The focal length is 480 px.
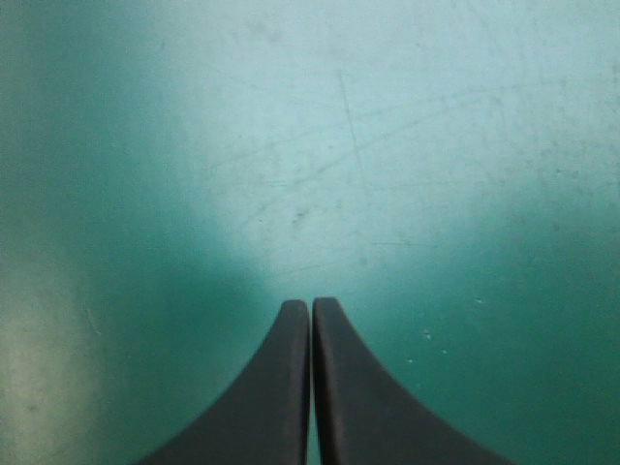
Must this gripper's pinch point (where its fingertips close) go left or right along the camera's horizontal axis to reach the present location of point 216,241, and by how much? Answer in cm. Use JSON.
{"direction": "left", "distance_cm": 3.9}

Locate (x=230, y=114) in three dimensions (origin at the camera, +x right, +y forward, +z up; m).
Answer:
(-0.032, 0.205, 0.040)

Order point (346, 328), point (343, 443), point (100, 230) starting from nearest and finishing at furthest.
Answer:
point (343, 443)
point (346, 328)
point (100, 230)

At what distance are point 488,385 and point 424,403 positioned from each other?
3.3 centimetres

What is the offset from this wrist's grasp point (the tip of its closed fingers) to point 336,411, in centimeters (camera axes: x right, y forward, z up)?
(0.3, -4.9, 0.2)

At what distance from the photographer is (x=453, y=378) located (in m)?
0.220

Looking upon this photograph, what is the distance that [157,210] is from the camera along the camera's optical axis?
0.196 meters

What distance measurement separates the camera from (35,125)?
0.615ft

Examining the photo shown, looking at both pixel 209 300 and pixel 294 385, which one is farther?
pixel 209 300

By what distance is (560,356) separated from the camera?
23.3cm

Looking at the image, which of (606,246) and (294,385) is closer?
(294,385)

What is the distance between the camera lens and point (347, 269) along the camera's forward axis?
21.3cm

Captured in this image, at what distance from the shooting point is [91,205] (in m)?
0.190

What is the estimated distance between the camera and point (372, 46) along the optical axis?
0.727 feet

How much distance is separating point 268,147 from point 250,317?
0.073 meters

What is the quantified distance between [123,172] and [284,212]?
67 mm

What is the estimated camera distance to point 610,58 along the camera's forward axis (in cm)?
25.1

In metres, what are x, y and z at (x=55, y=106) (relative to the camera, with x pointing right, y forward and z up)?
(-0.098, 0.189, 0.040)

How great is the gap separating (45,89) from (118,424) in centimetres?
13.4

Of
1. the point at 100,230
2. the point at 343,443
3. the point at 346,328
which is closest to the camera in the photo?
the point at 343,443

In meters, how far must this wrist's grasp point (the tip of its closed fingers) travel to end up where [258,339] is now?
0.088

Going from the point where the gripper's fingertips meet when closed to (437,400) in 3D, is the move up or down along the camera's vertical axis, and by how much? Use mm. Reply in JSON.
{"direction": "down", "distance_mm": 55}

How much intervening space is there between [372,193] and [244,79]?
0.247ft

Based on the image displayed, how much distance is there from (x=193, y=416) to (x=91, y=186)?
101 mm

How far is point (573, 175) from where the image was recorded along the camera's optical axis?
24.2 centimetres

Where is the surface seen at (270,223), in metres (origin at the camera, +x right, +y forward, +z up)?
(-0.015, 0.207, -0.006)

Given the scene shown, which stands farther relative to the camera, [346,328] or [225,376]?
[225,376]
